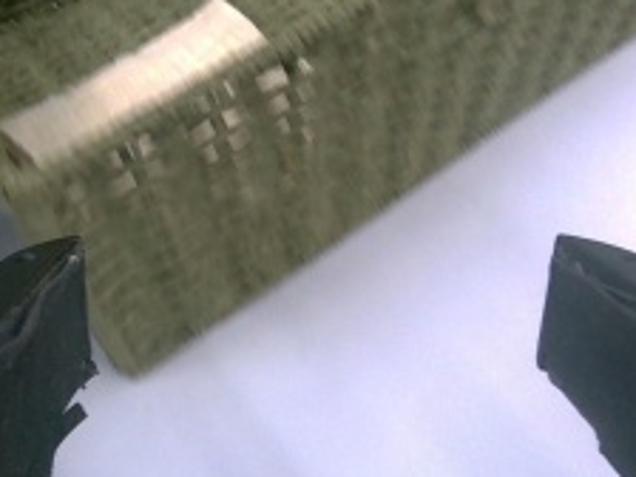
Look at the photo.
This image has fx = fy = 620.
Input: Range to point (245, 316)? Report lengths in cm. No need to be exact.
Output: 25
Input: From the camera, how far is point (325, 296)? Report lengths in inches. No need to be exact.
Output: 10
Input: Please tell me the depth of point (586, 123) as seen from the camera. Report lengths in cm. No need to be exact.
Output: 31
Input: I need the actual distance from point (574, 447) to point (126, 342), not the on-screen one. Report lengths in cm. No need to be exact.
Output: 16
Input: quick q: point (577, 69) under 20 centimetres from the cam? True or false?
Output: False.
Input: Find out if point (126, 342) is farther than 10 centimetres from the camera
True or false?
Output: True.
